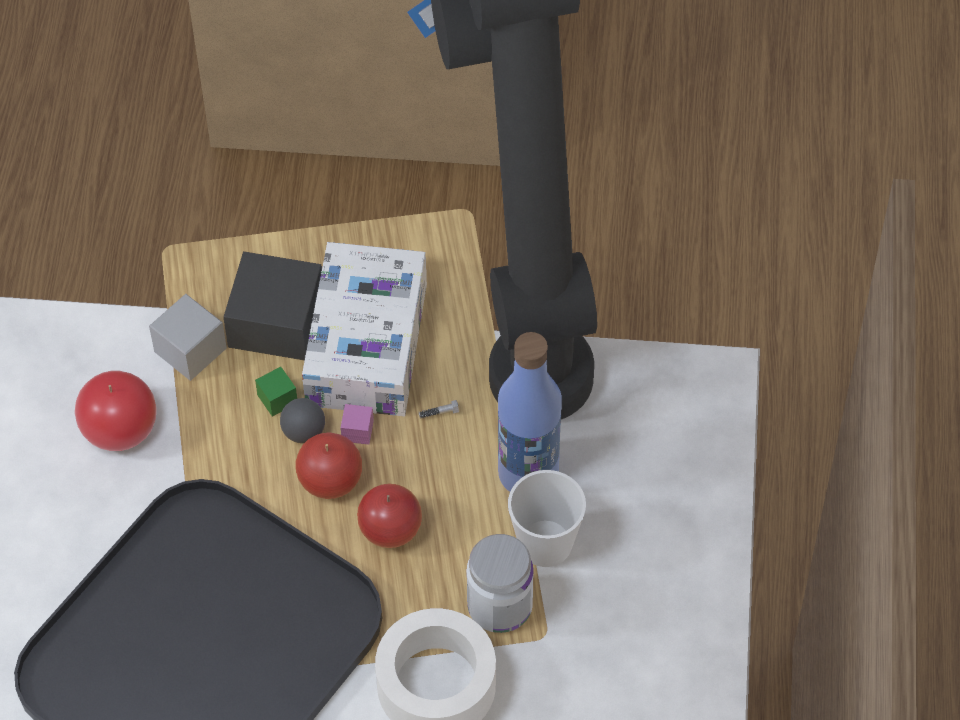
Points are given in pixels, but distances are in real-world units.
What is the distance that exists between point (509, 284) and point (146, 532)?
43.2 centimetres

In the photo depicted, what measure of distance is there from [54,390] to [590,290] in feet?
1.852

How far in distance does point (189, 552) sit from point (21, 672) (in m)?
0.198

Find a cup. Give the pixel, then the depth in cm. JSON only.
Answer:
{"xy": [547, 515], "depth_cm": 260.2}

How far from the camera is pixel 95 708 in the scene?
8.221 ft

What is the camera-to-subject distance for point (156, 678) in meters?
2.522

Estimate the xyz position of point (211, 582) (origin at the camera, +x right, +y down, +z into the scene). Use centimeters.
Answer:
(-25.9, 21.4, 257.5)

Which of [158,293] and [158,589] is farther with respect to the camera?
[158,293]

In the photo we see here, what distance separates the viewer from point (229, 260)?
277.8 centimetres

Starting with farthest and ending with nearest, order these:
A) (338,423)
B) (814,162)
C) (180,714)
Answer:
1. (814,162)
2. (338,423)
3. (180,714)

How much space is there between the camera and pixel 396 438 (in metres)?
2.663

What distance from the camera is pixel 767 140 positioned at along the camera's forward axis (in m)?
3.731

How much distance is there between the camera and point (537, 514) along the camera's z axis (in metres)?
2.599

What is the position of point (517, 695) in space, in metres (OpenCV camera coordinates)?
(0.035, 0.316, 2.514)

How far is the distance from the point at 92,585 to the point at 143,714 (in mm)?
148

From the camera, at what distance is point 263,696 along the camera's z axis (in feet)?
8.239

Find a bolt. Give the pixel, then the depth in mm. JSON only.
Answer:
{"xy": [440, 410], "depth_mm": 2669}

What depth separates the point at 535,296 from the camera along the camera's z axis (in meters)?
2.533

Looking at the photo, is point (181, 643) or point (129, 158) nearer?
point (181, 643)
